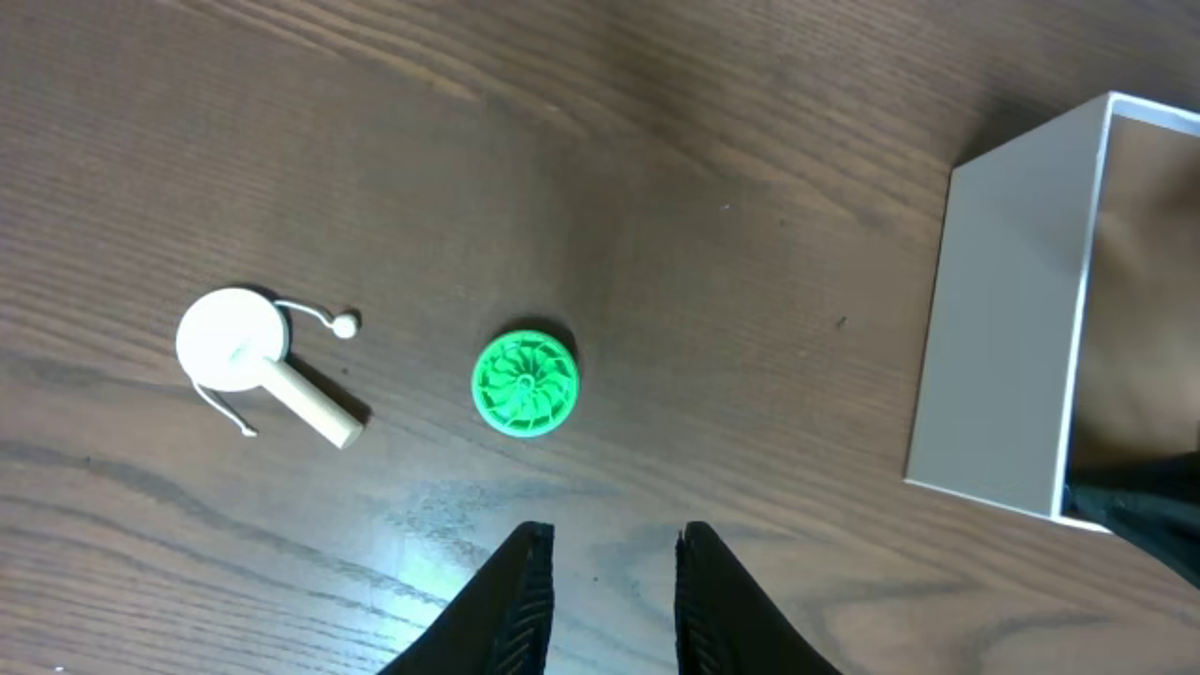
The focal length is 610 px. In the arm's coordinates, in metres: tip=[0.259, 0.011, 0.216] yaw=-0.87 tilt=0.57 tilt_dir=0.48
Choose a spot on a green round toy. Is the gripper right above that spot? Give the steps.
Green round toy: pixel (527, 374)
Going straight down, the gripper lands at: (542, 443)
Gap right in the image ≈ -0.009 m
Gap up in the image ≈ 0.035 m
Image right, in the arm's axes = (cos(yaw), sin(yaw)) = (cos(-0.87), sin(-0.87)) = (0.645, -0.764)
Image up, in the arm's axes = (-sin(yaw), cos(yaw)) = (0.764, 0.645)
Move = gap right × image right + gap up × image up = -0.009 × (0.645, -0.764) + 0.035 × (0.764, 0.645) = (0.021, 0.029) m
Target = tip + move = (0.259, 0.011) + (0.021, 0.029) = (0.280, 0.040) m
Distance to move = √(0.021² + 0.029²) = 0.036 m
Lined up (within 0.02 m)? 0.036 ≥ 0.02, so no
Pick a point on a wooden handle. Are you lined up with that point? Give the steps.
Wooden handle: pixel (289, 387)
Going straight down, the gripper lands at: (542, 443)
Gap right in the image ≈ -0.123 m
Gap up in the image ≈ 0.028 m
Image right, in the arm's axes = (cos(yaw), sin(yaw)) = (cos(-0.87), sin(-0.87)) = (0.645, -0.764)
Image up, in the arm's axes = (-sin(yaw), cos(yaw)) = (0.764, 0.645)
Move = gap right × image right + gap up × image up = -0.123 × (0.645, -0.764) + 0.028 × (0.764, 0.645) = (-0.058, 0.112) m
Target = tip + move = (0.259, 0.011) + (-0.058, 0.112) = (0.201, 0.123) m
Distance to move = √((-0.058)² + 0.112²) = 0.126 m
Lined up (within 0.02 m)? 0.126 ≥ 0.02, so no
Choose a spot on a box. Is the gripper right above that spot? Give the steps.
Box: pixel (1022, 404)
Going straight down, the gripper lands at: (542, 443)
Gap right in the image ≈ 0.207 m
Gap up in the image ≈ 0.022 m
Image right, in the arm's axes = (cos(yaw), sin(yaw)) = (cos(-0.87), sin(-0.87)) = (0.645, -0.764)
Image up, in the arm's axes = (-sin(yaw), cos(yaw)) = (0.764, 0.645)
Move = gap right × image right + gap up × image up = 0.207 × (0.645, -0.764) + 0.022 × (0.764, 0.645) = (0.150, -0.144) m
Target = tip + move = (0.259, 0.011) + (0.150, -0.144) = (0.409, -0.133) m
Distance to move = √(0.150² + (-0.144)²) = 0.208 m
Lined up (within 0.02 m)? 0.208 ≥ 0.02, so no
